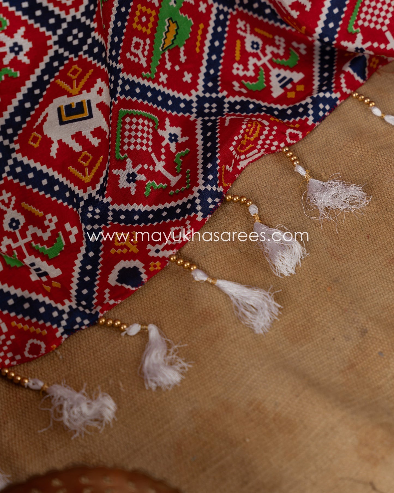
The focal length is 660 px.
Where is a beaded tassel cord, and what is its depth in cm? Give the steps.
Position in the image: (241, 298)
Opposite edges: (171, 255), (277, 319)
Size in pixels = sqrt((277 - 171)**2 + (319 - 255)**2) = 124 px
Actual size ~ 8.1 cm
Distance = focal length * actual size / size in pixels = 660 * 8.1 / 124 = 43.1 cm
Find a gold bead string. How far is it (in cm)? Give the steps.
Position in the image: (116, 324)
Opposite edges: (97, 321), (147, 329)
Size in pixels = sqrt((147 - 97)**2 + (329 - 321)**2) = 51 px
Actual size ~ 3.4 cm
Distance = focal length * actual size / size in pixels = 660 * 3.4 / 51 = 44.0 cm
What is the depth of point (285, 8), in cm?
47.6
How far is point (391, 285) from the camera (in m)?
0.433
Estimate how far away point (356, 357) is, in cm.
41.5
